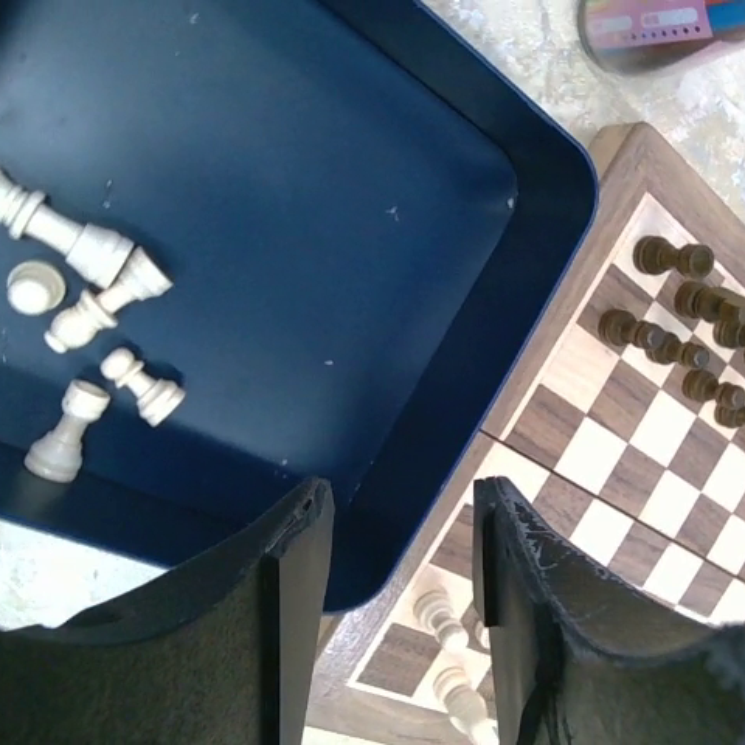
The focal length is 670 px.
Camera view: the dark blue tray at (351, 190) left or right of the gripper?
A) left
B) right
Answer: A
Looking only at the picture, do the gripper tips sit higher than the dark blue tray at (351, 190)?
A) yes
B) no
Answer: B
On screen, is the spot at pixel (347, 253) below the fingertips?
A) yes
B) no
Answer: B
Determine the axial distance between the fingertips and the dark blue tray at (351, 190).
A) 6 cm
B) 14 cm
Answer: B
